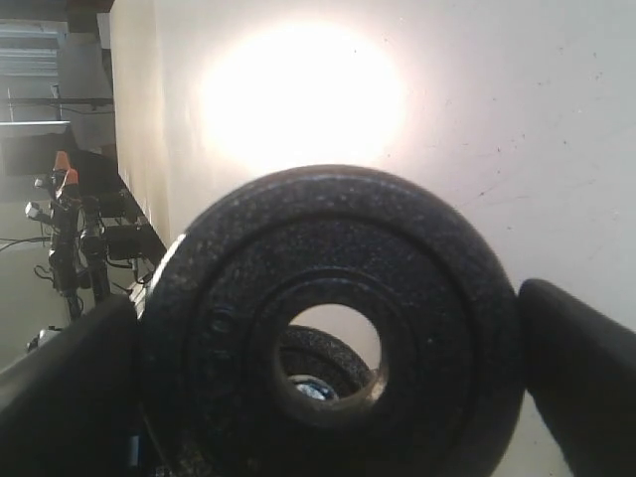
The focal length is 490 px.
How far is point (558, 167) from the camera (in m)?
0.19
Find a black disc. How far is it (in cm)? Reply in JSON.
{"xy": [305, 238], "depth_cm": 9.9}
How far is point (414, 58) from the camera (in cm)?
27.2
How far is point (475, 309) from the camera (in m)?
0.10
